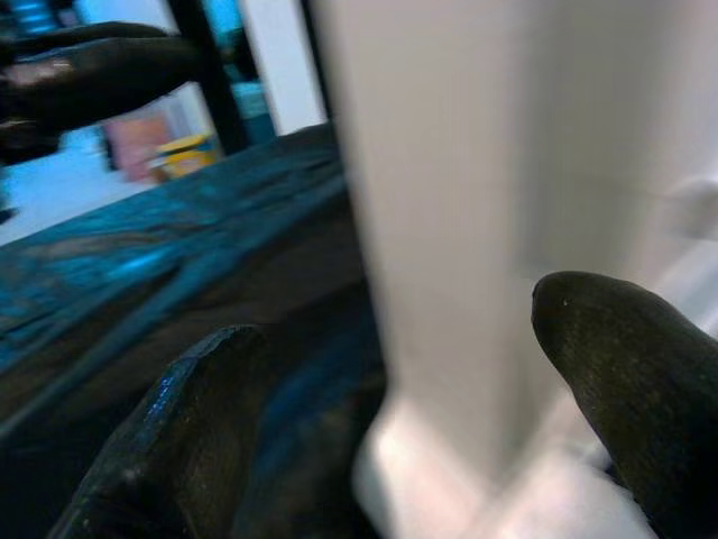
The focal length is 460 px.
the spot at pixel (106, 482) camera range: 5.9 cm
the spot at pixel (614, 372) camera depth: 7.4 cm
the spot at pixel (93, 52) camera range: 17.2 cm
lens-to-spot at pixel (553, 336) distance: 9.1 cm
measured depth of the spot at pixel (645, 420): 6.7 cm
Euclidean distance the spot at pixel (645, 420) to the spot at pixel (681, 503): 1.1 cm
